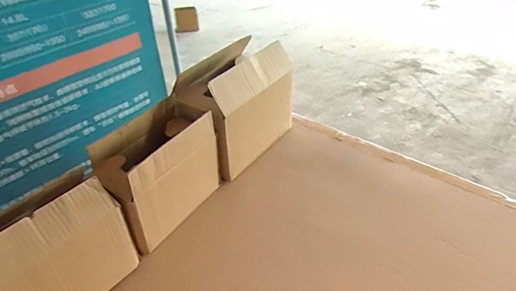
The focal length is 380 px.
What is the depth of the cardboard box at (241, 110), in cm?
78.4
